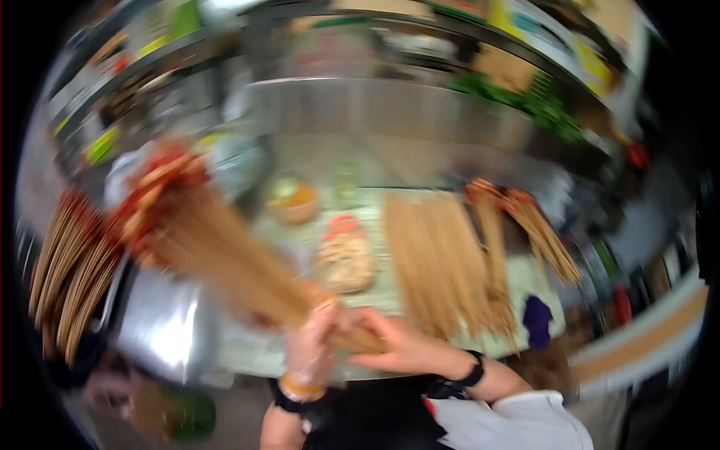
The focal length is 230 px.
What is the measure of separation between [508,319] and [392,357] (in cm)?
39.7

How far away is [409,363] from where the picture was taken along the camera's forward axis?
24.7cm

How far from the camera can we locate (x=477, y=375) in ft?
0.83

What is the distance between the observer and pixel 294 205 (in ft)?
1.94

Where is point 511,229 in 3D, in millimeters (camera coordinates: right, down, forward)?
(476, 6, 638)

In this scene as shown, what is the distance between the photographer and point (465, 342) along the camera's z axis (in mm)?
435

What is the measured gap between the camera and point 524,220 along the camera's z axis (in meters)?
0.62

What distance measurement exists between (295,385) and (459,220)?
58.4 cm

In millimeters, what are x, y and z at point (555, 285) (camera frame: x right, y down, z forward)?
(590, 179, 511)

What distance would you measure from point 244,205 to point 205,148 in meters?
0.18

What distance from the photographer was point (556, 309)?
18.01 inches

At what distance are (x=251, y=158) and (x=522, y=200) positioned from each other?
0.85m

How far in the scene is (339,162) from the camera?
0.62 meters

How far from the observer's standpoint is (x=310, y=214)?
0.61 m

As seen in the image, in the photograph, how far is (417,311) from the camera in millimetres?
473

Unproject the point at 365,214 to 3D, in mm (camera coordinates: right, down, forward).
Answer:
(3, -37, 653)

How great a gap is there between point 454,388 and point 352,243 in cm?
37.5
